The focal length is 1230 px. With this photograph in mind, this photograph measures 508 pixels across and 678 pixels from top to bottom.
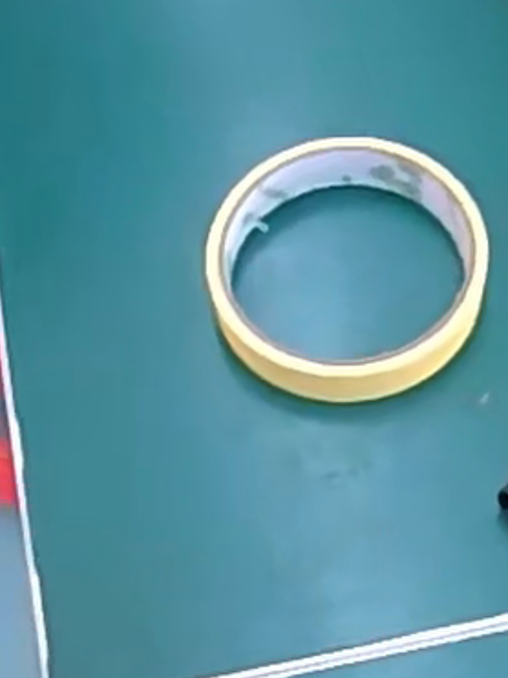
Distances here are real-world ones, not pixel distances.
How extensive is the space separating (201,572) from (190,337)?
0.08m

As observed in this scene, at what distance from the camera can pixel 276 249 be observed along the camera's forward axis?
1.377 feet

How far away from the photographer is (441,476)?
367mm

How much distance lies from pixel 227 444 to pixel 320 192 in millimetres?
96

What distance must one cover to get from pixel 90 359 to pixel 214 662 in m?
0.11

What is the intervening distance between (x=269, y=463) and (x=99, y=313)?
8.0 centimetres

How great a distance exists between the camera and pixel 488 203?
406 mm

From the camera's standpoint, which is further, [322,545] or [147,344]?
[147,344]

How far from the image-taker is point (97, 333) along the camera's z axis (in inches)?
16.11

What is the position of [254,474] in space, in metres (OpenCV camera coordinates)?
(0.000, 0.041, 0.375)

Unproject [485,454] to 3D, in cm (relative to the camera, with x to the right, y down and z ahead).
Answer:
(7.0, 3.4, 36.7)

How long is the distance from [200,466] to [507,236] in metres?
0.12

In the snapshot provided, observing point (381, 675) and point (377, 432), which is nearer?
point (381, 675)

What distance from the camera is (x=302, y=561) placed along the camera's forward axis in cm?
35.9

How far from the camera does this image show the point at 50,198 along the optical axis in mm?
465

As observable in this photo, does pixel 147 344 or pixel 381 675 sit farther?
pixel 147 344

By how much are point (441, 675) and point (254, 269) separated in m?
0.15

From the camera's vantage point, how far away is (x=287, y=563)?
0.36 metres

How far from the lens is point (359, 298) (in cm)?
41.1

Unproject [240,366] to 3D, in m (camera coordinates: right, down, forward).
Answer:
(-0.004, 0.009, 0.388)

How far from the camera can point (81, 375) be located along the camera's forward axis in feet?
1.33
